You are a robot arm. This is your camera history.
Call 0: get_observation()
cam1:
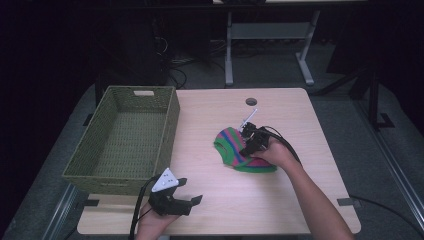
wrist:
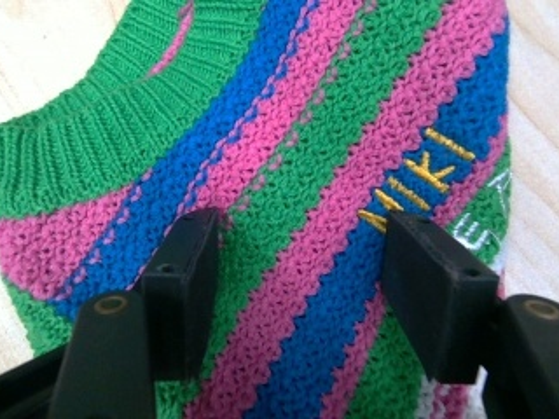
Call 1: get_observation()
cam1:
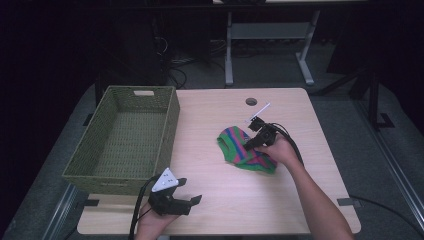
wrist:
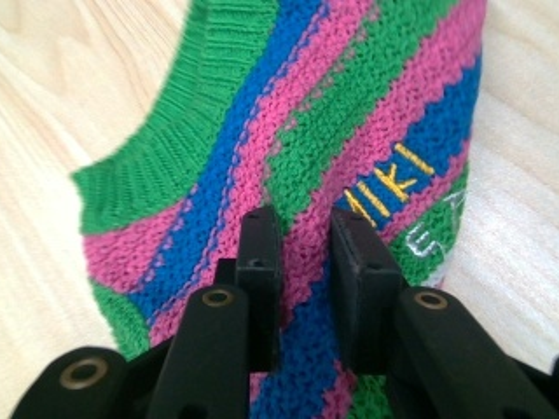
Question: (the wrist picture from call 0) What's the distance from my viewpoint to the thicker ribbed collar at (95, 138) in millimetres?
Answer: about 92 mm

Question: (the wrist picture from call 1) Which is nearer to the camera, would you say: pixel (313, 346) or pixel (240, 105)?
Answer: pixel (313, 346)

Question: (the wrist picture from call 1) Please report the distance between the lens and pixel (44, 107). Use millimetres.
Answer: about 155 mm

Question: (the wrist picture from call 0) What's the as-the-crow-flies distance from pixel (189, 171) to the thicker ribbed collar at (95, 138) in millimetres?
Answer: about 25 mm

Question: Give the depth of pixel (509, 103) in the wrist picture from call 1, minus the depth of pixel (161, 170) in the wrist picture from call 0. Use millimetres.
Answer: 36 mm

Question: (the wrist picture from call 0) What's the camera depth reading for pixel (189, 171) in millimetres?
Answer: about 90 mm

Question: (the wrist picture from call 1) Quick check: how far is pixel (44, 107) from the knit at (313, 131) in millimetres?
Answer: about 124 mm

